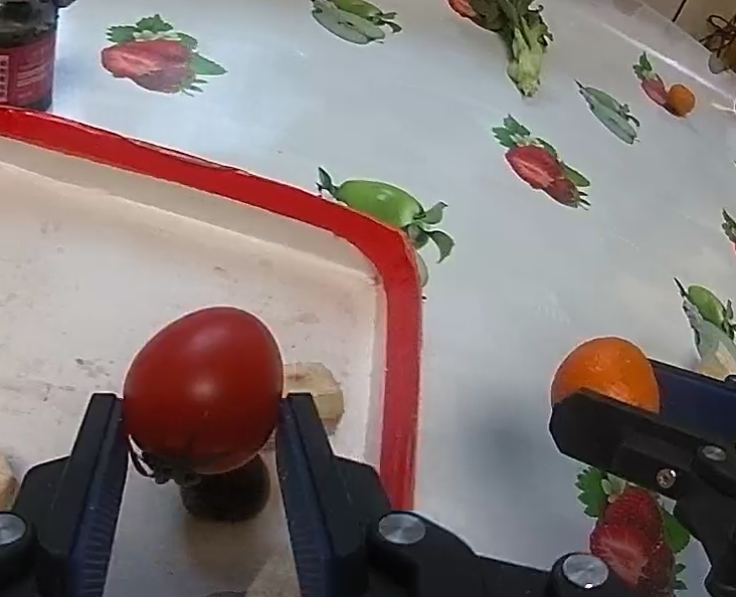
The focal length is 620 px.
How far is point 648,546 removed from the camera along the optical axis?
257 mm

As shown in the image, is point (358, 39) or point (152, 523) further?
point (358, 39)

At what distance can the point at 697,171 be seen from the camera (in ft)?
1.857

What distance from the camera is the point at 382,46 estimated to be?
45.2 centimetres

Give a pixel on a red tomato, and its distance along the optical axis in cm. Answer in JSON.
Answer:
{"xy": [203, 389], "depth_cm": 10.3}

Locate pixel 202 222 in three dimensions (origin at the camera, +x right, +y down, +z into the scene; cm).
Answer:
(-7.2, -3.3, 26.3)

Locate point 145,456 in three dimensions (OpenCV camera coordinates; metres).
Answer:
(-0.040, 0.030, 0.107)

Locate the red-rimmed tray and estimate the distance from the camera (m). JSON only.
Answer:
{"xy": [131, 153], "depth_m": 0.241}

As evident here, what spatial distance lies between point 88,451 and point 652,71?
77.5cm

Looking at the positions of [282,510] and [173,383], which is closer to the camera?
[173,383]

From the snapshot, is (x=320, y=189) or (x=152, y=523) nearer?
(x=152, y=523)

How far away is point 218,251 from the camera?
0.258m

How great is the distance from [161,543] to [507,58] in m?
0.502

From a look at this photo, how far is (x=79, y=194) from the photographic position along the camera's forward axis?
246 mm

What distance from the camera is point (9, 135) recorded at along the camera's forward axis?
0.760ft

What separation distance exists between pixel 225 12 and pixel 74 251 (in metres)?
0.258

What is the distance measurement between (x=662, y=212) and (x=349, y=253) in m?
0.318

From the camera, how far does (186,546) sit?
178mm

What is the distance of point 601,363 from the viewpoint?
0.570 feet
